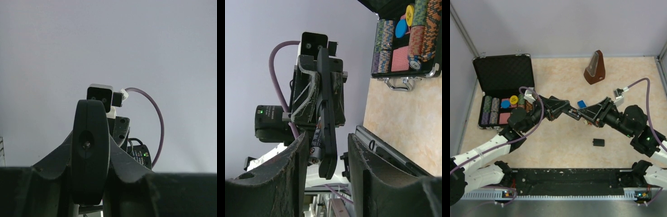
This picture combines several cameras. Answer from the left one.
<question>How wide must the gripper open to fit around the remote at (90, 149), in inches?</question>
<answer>0.5 inches.</answer>
